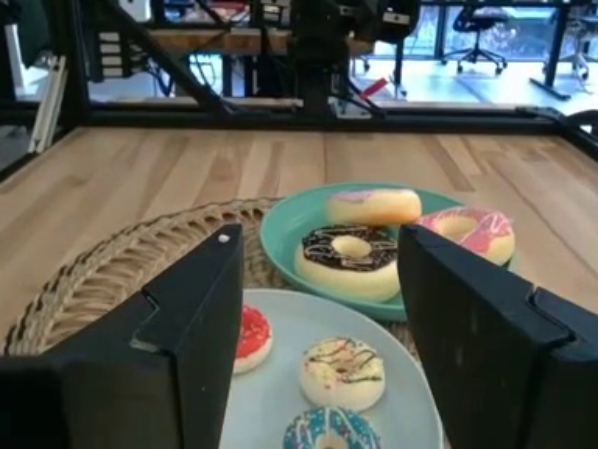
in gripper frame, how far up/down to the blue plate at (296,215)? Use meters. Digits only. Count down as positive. +0.156
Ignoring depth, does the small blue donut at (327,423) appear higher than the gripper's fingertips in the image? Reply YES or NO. NO
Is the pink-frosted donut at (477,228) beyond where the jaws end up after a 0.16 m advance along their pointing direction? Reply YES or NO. YES
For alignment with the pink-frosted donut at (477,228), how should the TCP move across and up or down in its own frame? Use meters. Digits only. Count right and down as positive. +0.136, +0.123
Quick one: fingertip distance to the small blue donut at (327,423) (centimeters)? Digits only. 18.4
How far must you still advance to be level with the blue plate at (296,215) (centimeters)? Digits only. 33.2
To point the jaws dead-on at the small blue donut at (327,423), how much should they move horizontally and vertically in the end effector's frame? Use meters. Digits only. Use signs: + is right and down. +0.012, +0.156
